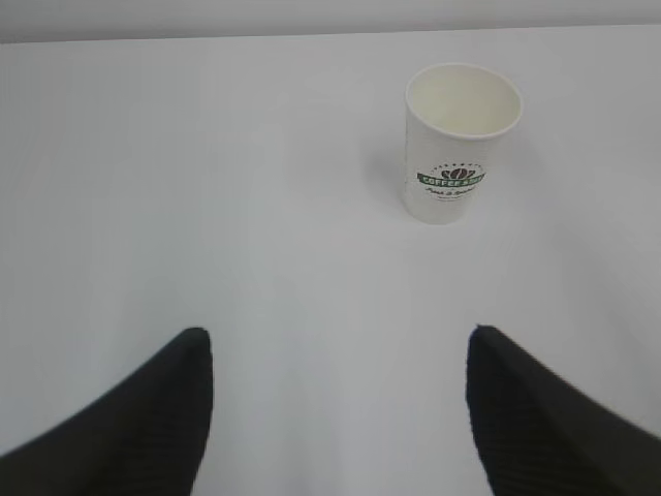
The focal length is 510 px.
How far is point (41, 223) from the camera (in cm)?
43.8
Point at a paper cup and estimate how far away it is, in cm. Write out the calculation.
Position in the image: (462, 105)
Edge pixels: (461, 213), (464, 64)
Apparent size = √((464 - 461)² + (213 - 64)²) = 149 px
True size ≈ 12.3 cm
Distance = focal length × true size / apparent size = 510 × 12.3 / 149 = 42.1 cm
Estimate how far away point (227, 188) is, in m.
0.468
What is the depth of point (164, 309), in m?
0.390
